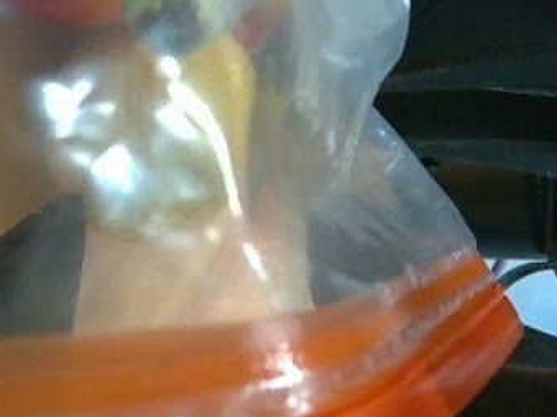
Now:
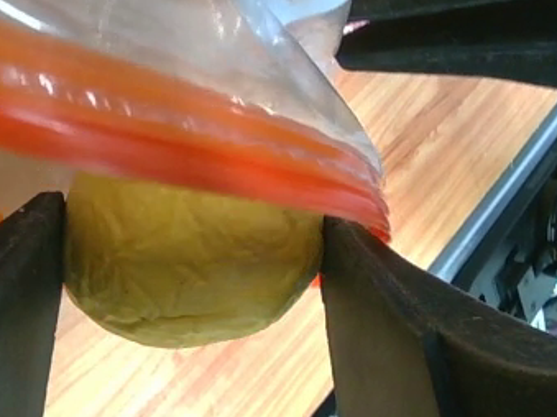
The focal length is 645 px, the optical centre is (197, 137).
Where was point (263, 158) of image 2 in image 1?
moved
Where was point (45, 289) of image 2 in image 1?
on the gripper
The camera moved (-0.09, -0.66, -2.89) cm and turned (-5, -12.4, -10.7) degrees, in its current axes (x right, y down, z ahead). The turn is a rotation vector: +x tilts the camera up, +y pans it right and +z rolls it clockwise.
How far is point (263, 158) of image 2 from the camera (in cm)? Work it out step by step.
Match in image 1: it moved, so can't triangulate
Estimated depth ≈ 10.2 cm
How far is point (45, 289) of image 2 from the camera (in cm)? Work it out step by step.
Match in image 1: it moves with the camera, so can't triangulate
Estimated depth ≈ 11.5 cm
